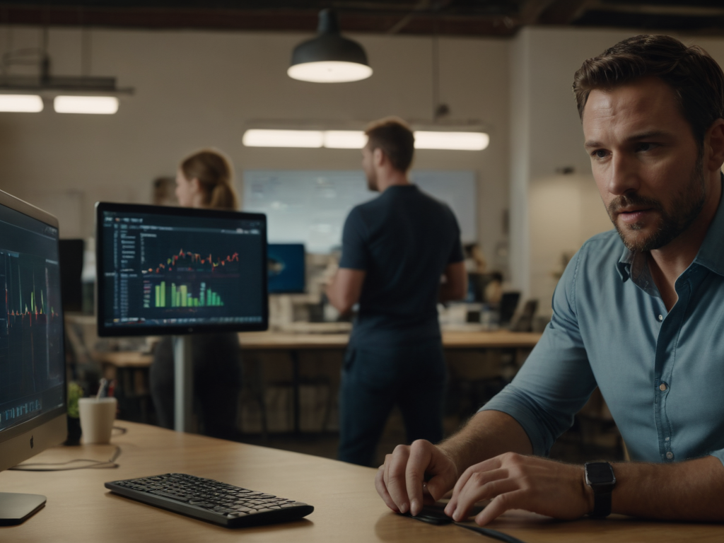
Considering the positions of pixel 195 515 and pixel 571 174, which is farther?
pixel 571 174

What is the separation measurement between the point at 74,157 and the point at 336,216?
2473 millimetres

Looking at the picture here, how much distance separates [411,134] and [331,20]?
54.0 inches

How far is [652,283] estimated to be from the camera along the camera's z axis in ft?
4.42

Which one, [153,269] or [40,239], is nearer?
[40,239]

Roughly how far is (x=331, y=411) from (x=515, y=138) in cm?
332

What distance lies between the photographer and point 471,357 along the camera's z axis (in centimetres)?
532

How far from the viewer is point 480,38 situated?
312 inches

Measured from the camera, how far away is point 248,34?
25.1 ft

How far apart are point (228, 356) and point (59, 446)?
877 millimetres

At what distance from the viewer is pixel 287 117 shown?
766cm

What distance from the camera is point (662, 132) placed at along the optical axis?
1.23 m

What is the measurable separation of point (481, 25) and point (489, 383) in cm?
379

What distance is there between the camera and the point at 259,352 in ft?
17.8

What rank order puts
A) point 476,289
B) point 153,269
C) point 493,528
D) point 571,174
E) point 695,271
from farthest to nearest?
point 571,174
point 476,289
point 153,269
point 695,271
point 493,528

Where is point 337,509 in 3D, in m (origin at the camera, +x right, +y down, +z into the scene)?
(-0.04, 0.36, 1.21)

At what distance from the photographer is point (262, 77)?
765 centimetres

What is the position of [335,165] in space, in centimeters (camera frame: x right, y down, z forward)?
(-26, -102, 773)

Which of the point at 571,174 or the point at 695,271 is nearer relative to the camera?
the point at 695,271

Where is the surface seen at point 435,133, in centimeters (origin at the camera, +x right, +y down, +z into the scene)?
(54, -101, 588)

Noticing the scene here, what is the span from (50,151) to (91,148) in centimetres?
37

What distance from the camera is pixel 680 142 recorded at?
49.1 inches

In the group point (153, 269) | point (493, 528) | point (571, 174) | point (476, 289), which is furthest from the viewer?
point (571, 174)
